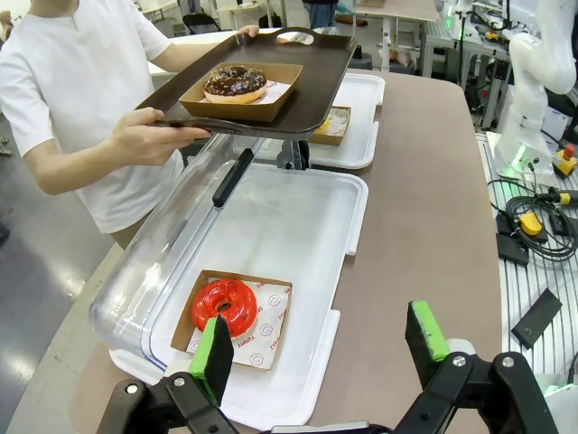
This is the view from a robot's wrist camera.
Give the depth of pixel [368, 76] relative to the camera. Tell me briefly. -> About 90.6 cm.
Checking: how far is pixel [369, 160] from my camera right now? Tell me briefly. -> It's 63.0 cm away.
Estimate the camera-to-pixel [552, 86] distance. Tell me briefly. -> Looks like 58.6 cm.
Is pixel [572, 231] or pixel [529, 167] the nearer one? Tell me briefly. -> Pixel [572, 231].
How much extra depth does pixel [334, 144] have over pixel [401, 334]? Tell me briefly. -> The gap is 27.6 cm.
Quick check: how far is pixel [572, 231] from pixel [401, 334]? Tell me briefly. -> I get 64.9 cm.
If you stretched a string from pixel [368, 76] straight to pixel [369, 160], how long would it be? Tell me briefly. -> Looks like 42.8 cm.
